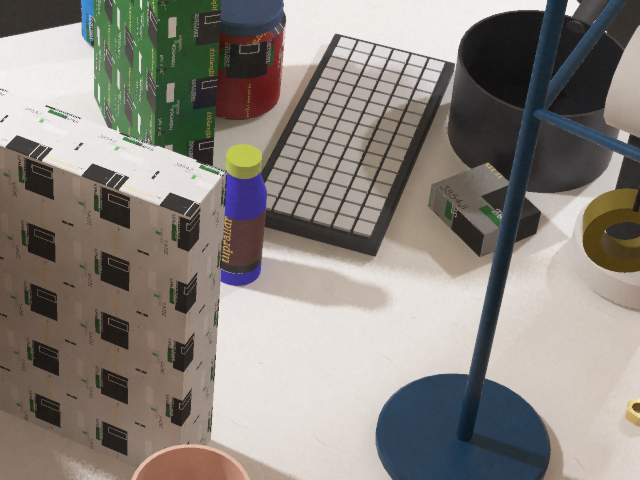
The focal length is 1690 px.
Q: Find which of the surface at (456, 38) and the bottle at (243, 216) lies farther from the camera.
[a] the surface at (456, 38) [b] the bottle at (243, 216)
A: a
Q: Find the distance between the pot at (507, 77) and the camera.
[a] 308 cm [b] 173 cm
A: b
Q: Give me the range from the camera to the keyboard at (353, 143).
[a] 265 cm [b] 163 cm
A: b
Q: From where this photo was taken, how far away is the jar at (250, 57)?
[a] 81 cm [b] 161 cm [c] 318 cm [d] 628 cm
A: b
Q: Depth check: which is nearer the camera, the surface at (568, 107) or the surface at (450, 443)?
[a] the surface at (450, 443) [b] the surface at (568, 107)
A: a
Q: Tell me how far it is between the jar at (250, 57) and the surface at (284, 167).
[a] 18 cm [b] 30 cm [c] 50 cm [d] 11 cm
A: d
